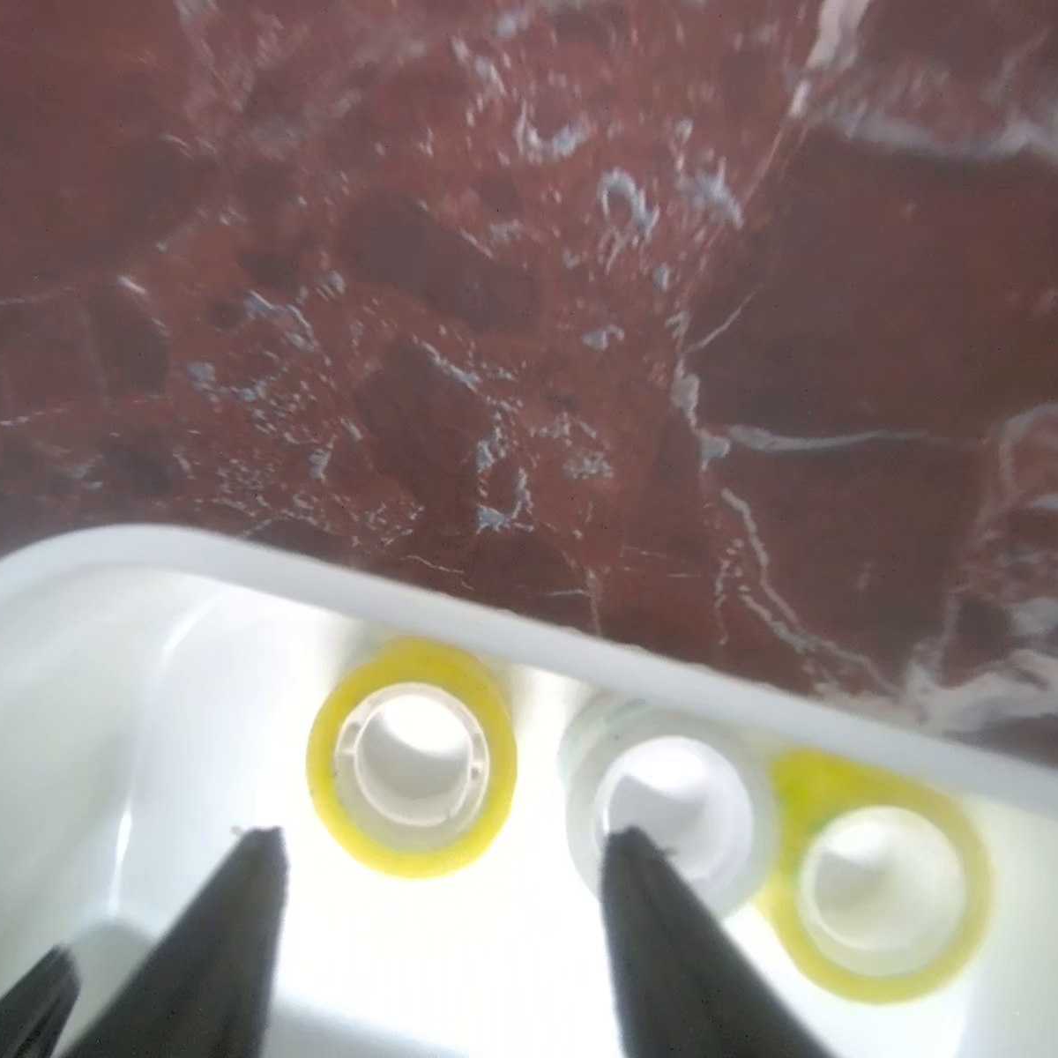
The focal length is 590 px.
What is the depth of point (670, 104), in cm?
14.2
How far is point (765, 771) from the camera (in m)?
0.14
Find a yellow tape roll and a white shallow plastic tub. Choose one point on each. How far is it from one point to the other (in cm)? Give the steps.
Yellow tape roll: at (828, 791), depth ≈ 13.2 cm
White shallow plastic tub: at (81, 733), depth ≈ 13.6 cm
Gap in the image plane ≈ 16.9 cm
Depth gap = 13.6 - 13.2 = 0.4 cm
Distance = √(gap in the image plane² + depth gap²) = √(16.9² + 0.4²) = 16.9 cm
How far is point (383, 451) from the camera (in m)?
0.15
